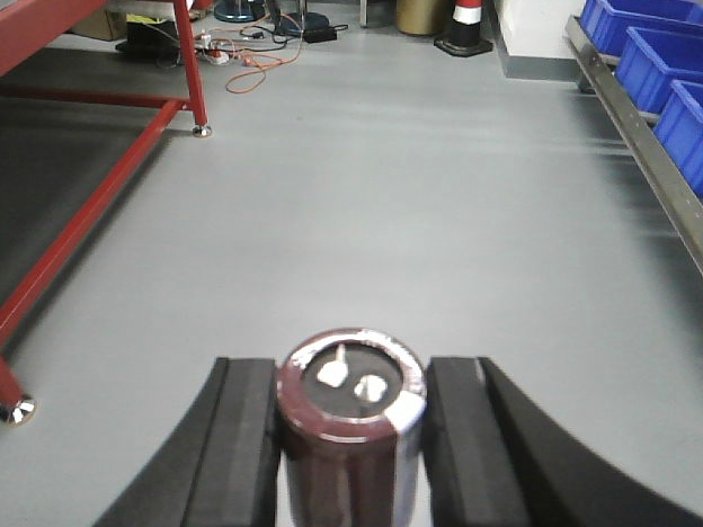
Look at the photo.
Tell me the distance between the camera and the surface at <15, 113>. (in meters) 2.27 m.
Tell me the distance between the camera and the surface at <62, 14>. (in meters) 1.33 m.
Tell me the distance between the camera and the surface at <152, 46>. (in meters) 2.63 m.
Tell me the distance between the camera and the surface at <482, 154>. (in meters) 2.18 m.
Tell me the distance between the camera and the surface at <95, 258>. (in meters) 1.68 m.
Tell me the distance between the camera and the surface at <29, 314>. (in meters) 1.51 m.
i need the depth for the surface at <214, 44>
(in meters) 2.78 m.
